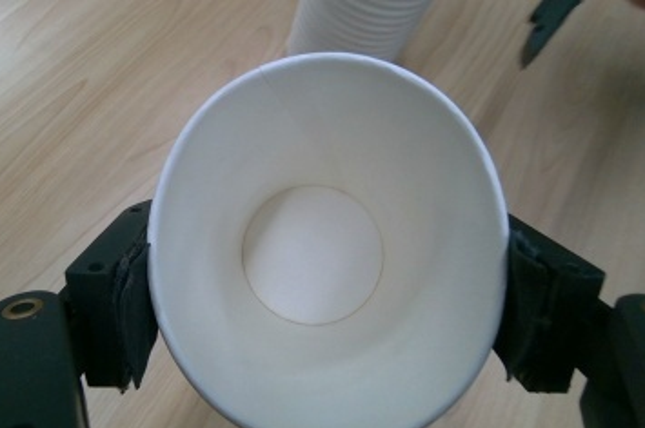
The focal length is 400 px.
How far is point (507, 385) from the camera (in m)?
0.222
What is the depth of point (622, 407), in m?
0.060
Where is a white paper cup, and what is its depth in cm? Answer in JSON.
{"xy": [329, 227], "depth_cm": 13.7}
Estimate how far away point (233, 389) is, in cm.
7.7
